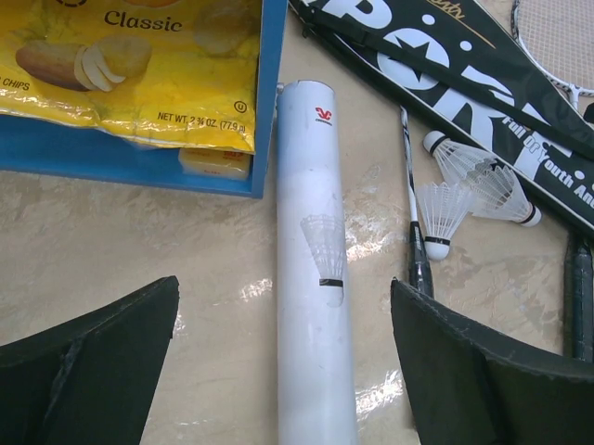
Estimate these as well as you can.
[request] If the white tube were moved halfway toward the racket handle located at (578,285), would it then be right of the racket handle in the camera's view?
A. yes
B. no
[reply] B
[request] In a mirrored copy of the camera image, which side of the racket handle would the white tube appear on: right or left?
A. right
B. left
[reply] A
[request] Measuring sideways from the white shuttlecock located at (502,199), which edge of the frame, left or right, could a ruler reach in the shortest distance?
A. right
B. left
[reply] A
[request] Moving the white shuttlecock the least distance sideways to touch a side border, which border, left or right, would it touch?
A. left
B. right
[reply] B
